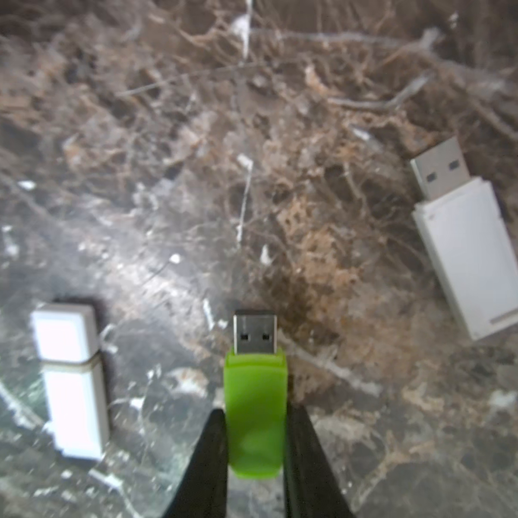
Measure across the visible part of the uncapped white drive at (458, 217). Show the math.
True size ≈ 5.4 cm
Opposite edges: (433, 147), (499, 331)
Size in the image = sqrt((499 - 433)^2 + (331 - 147)^2) = 195 px
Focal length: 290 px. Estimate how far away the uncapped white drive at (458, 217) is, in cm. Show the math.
Depth = focal length * true size / size in the image = 290 * 5.4 / 195 = 8.0 cm
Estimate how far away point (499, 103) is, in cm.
7.7
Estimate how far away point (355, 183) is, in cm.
8.5
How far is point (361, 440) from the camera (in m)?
0.11
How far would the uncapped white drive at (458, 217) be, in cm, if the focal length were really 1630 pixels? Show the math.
Depth = focal length * true size / size in the image = 1630 * 5.4 / 195 = 45.1 cm
